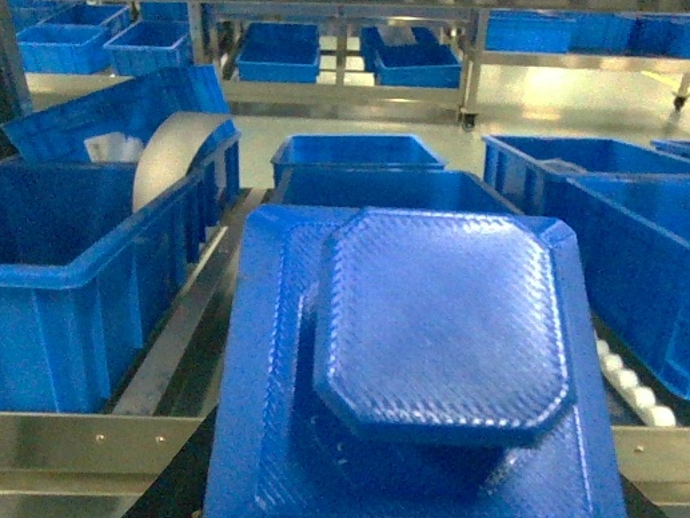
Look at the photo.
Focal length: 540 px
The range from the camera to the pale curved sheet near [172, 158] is 85.4 centimeters.
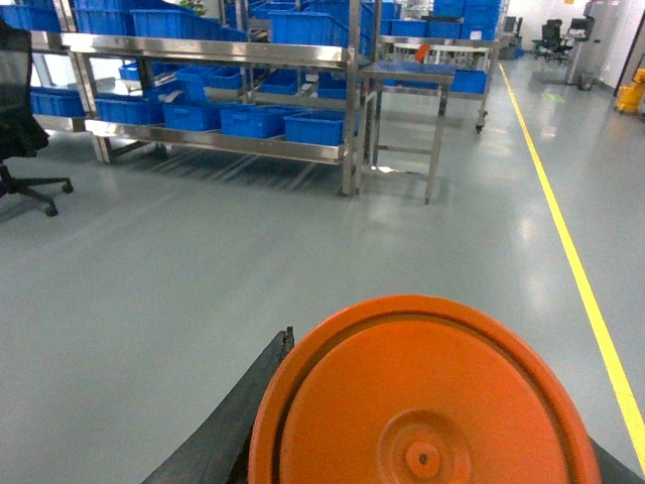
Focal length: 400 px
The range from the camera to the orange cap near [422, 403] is 6.6 centimeters.
